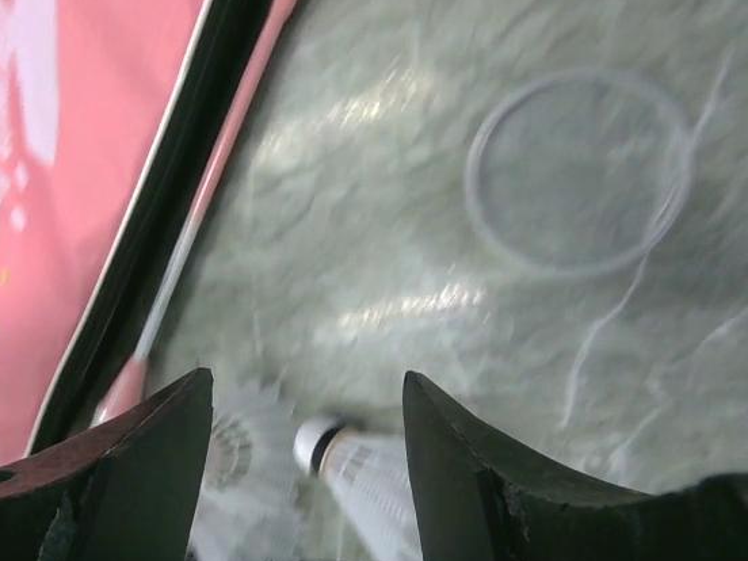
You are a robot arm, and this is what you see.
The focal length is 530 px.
Prompt: If only the left half of the picture were blacked out, would the white shuttlecock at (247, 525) be mostly blacked out too?
a. no b. yes
Response: b

Prompt: In a horizontally flipped print of this photo, which half, right or left, should you tell a friend to check for the part of the pink racket bag at (84, 111)?
a. right b. left
Response: a

